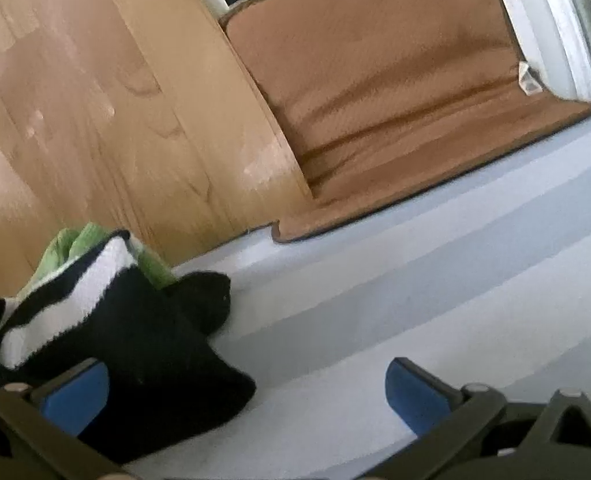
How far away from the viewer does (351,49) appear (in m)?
0.489

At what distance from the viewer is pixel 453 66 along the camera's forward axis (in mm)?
517

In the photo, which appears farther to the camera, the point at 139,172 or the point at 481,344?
the point at 139,172

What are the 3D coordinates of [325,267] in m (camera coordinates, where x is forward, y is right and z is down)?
(0.316, 0.022, 0.020)

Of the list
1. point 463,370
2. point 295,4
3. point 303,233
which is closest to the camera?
point 463,370

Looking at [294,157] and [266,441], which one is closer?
[266,441]

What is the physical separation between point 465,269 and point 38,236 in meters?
0.516

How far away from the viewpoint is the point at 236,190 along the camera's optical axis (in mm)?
527

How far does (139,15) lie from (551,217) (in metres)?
0.473

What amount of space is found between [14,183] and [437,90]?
564 millimetres

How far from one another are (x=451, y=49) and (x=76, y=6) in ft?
1.573

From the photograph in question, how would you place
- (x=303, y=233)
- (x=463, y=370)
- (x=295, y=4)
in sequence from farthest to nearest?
(x=295, y=4) > (x=303, y=233) > (x=463, y=370)

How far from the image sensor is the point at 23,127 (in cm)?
45.6

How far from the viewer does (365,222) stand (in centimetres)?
35.7

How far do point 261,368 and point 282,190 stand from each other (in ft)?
1.049

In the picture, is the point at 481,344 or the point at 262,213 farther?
the point at 262,213

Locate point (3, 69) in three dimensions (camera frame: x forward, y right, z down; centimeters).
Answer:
(42.4, -36.2, -22.3)

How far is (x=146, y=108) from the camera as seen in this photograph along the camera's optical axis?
1.581 ft

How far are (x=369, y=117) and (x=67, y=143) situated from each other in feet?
1.229

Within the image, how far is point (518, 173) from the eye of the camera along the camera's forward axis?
31.9 centimetres

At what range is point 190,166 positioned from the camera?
20.21 inches

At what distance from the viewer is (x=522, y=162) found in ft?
1.096

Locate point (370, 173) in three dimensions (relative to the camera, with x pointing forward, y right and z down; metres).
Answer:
(0.449, 0.079, -0.070)
